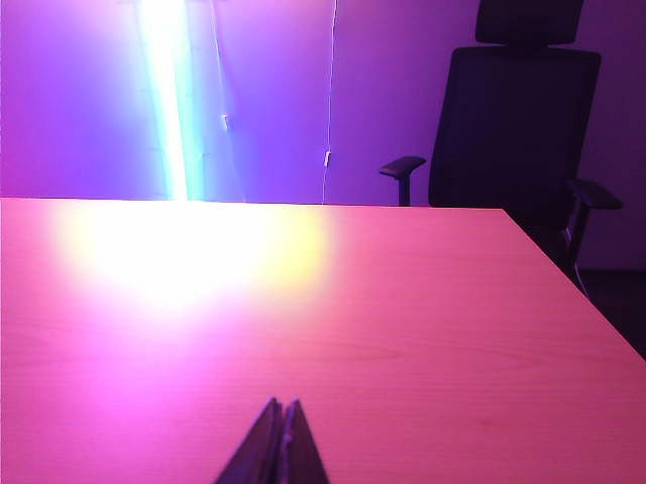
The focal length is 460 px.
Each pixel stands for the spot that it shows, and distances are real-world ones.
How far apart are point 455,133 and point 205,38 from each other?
3.170 ft

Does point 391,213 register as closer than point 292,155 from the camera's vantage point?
Yes

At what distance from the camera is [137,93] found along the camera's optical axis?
1839 millimetres

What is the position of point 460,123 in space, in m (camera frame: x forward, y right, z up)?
(1.659, 0.476, 0.422)

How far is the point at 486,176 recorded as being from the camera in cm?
168.1

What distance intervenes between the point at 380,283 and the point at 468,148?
1.300 meters

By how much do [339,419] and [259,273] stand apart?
24.0 cm

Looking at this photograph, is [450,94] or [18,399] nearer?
[18,399]

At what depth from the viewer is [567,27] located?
1.350 metres

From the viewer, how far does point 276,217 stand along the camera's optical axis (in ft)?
2.319

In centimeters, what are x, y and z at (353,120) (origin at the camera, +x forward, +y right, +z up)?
(191.4, 10.4, 50.1)

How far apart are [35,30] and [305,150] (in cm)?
107.8

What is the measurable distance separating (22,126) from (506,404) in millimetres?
2144

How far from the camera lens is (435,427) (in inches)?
12.97

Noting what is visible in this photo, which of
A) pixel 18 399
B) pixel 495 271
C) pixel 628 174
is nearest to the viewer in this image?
pixel 18 399

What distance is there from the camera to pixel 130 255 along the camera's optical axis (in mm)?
577

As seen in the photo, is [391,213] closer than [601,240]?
Yes

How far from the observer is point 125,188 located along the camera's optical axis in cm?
201.5

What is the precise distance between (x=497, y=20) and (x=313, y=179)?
0.950 m

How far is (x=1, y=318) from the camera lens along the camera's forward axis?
44.3 cm

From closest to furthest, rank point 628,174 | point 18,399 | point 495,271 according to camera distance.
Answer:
point 18,399
point 495,271
point 628,174

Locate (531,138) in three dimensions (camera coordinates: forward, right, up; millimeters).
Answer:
(1585, 696, 351)

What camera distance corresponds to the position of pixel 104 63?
1747mm
